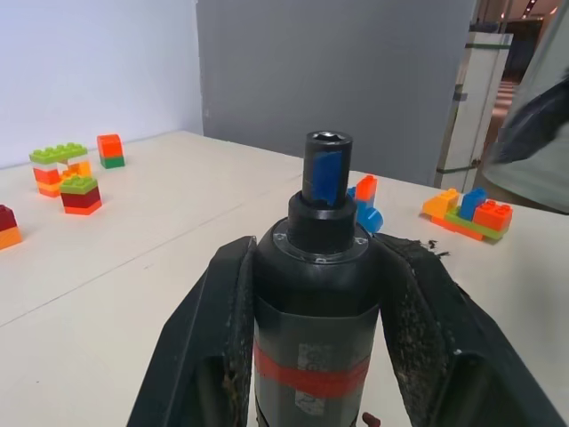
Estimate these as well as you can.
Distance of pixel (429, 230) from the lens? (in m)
It's 0.411 m away.
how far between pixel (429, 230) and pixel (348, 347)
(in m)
~0.363 m
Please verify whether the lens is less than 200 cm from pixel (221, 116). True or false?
true
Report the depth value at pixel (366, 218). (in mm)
It's 406 mm away.
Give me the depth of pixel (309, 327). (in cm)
Somewhere near 8.0 cm.
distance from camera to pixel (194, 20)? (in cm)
Close to 80.7 cm.
